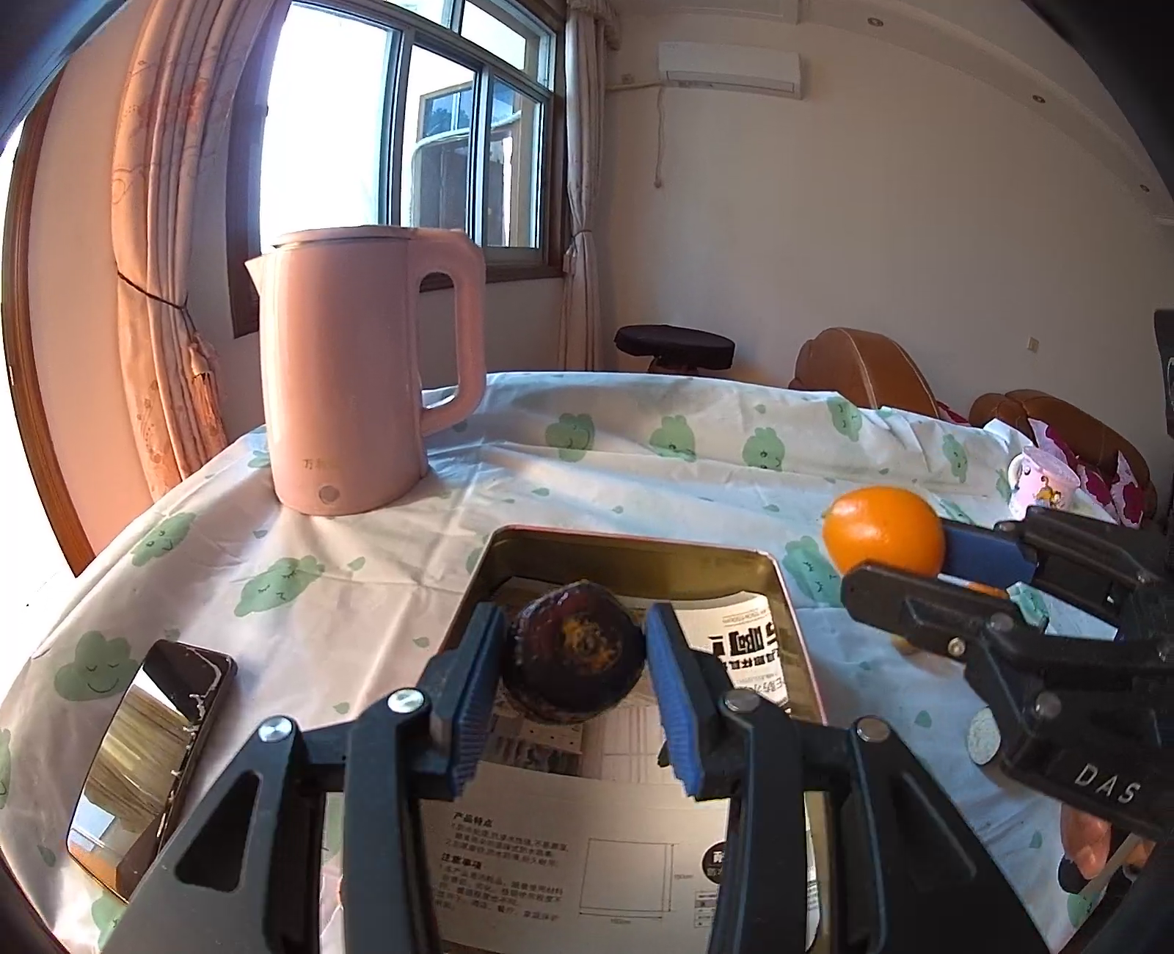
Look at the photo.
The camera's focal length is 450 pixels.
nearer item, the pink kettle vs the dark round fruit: The dark round fruit.
